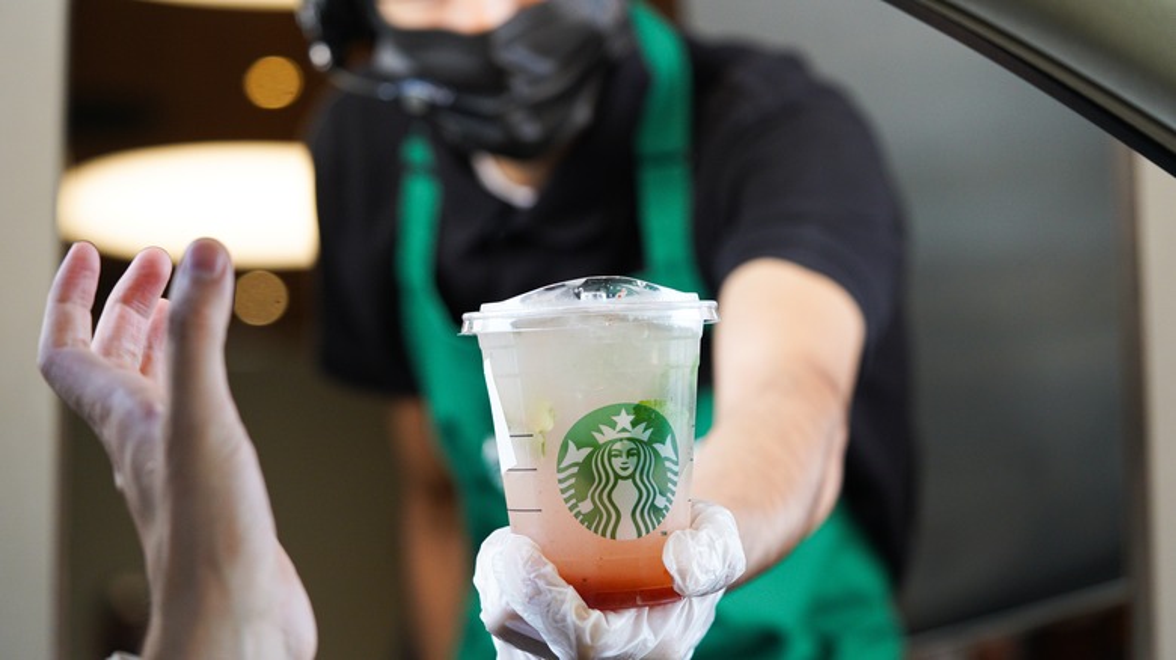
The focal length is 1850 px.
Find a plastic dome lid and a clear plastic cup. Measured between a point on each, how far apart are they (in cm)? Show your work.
Plastic dome lid: at (588, 306), depth ≈ 72.8 cm
Clear plastic cup: at (597, 425), depth ≈ 70.9 cm
Gap in the image plane ≈ 4.6 cm
Depth gap = 72.8 - 70.9 = 1.9 cm
Straight-line distance = √(gap in the image plane² + depth gap²) = √(4.6² + 1.9²) = 5.0 cm
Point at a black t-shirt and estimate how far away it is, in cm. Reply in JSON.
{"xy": [591, 226], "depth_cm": 145.3}
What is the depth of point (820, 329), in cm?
112.0
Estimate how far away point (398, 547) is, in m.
1.599
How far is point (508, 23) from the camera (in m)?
1.282
